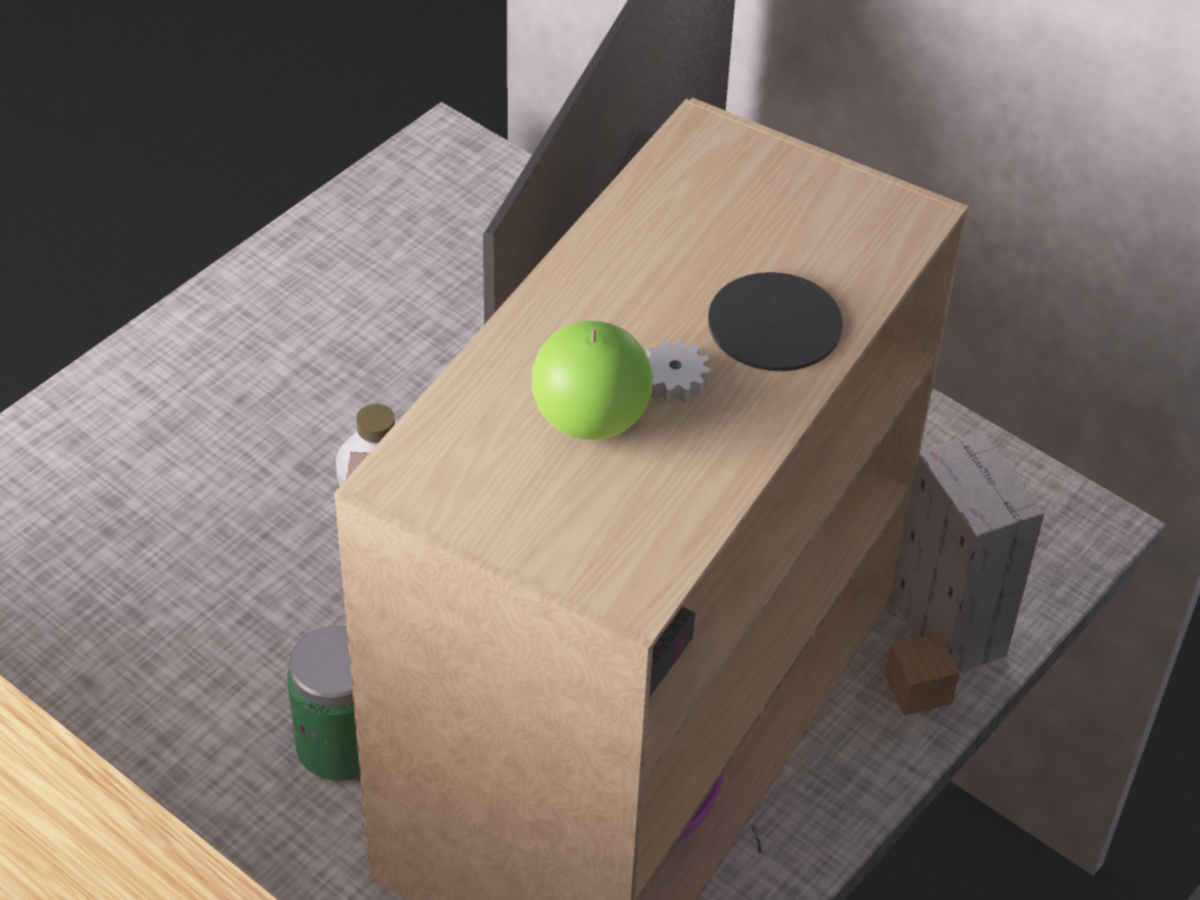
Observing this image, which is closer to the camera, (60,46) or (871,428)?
(871,428)

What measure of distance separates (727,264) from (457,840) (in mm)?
439

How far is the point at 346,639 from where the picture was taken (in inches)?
67.24

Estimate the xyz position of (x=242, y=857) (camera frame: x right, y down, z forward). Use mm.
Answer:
(-267, 305, 1710)

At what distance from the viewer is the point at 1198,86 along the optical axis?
1808 mm

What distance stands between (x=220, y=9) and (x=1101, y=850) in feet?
6.206

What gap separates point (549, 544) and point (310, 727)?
425 mm

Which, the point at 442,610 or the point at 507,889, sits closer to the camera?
the point at 442,610

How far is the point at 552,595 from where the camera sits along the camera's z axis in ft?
4.359

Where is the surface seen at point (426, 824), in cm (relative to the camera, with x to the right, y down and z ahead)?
(-12.1, 26.1, 159.3)

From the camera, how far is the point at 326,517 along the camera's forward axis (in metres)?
1.934

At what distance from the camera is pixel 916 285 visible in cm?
163.0

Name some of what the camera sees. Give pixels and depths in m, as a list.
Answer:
- coaster (775, 321): 1.479 m
- block (921, 674): 1.789 m

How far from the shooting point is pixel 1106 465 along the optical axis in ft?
6.994

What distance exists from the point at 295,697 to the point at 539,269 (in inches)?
15.73

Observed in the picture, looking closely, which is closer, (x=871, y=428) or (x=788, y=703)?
(x=871, y=428)

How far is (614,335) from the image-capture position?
137.9cm

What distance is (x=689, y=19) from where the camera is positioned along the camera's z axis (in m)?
1.900
